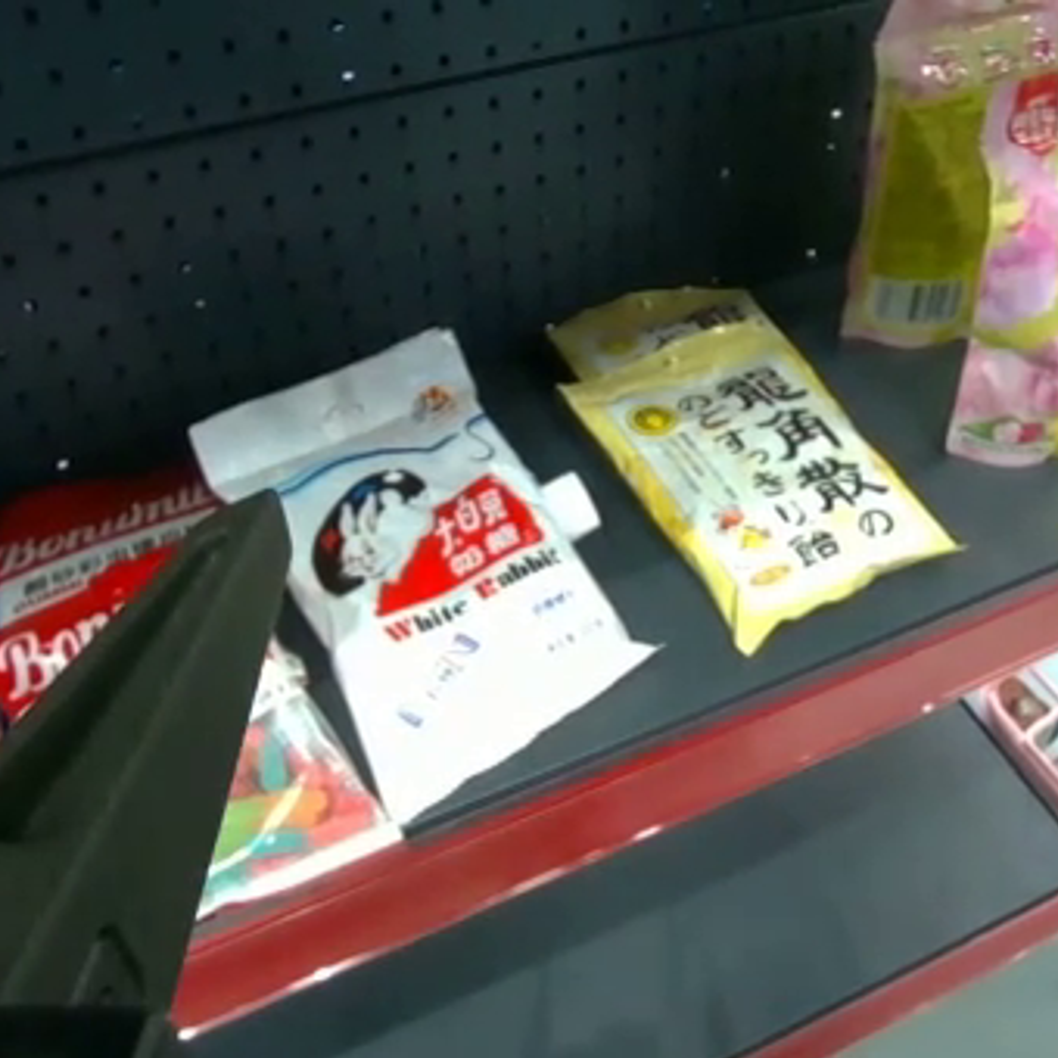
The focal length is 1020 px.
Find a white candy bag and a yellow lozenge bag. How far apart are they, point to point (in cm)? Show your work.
White candy bag: pixel (458, 608), depth ≈ 45.2 cm
Yellow lozenge bag: pixel (788, 511), depth ≈ 50.7 cm
Offset across the image ≈ 16.3 cm
Depth offset = 50.7 - 45.2 = 5.5 cm
Distance = sqrt(offset across the image^2 + depth offset^2) = sqrt(16.3^2 + 5.5^2) = 17.2 cm
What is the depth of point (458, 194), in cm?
54.8
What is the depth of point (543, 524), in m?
0.48
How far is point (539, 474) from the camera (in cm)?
54.5
